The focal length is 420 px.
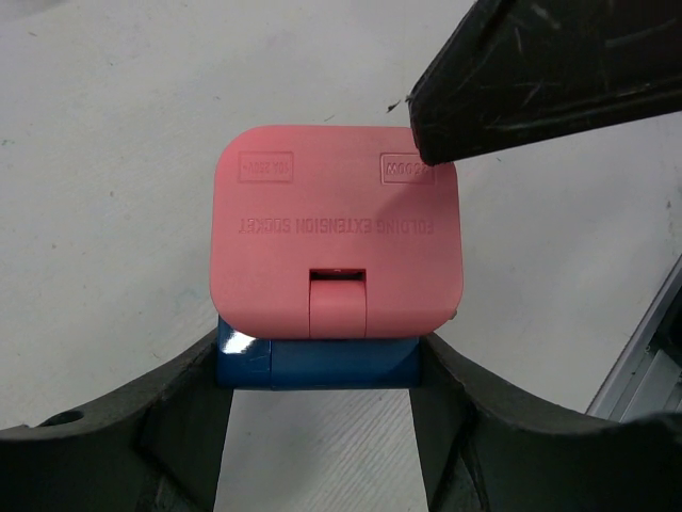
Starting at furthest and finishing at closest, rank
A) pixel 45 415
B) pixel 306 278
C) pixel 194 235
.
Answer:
pixel 194 235
pixel 45 415
pixel 306 278

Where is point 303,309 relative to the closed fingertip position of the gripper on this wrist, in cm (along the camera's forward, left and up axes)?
(-4.6, 0.3, 1.2)

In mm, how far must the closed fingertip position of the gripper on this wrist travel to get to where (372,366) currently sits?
31

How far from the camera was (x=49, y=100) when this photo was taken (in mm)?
267

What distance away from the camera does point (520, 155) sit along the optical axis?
0.349 m

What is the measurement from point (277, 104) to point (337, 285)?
0.243 m

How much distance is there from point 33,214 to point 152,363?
11.3 cm

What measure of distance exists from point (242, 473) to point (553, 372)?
209mm

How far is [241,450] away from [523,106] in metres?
0.214

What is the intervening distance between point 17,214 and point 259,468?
199mm

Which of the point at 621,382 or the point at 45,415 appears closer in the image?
the point at 45,415

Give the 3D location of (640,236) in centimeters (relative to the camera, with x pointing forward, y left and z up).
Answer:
(34.7, -24.8, 2.0)

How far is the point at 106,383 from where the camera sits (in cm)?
21.6

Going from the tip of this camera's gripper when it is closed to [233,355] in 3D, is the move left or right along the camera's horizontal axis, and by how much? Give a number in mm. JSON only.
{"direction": "left", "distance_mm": 25}

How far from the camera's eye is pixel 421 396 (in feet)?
0.411

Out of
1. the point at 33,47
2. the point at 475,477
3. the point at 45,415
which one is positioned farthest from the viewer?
the point at 33,47

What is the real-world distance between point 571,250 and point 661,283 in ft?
0.274

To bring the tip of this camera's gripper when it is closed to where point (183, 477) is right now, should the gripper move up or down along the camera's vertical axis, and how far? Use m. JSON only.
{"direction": "down", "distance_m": 0.025}

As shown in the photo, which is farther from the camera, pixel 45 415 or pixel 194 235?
pixel 194 235

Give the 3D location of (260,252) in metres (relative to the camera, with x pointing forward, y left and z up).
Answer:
(0.104, 0.022, 0.002)

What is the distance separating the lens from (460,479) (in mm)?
87

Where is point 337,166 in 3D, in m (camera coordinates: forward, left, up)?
(0.110, 0.003, 0.024)

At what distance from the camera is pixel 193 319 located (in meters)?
0.238

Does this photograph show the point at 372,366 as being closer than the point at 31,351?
Yes

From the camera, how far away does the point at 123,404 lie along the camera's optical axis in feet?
0.262

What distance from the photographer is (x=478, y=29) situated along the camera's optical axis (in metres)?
0.068

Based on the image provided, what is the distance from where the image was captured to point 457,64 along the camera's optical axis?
7.0cm
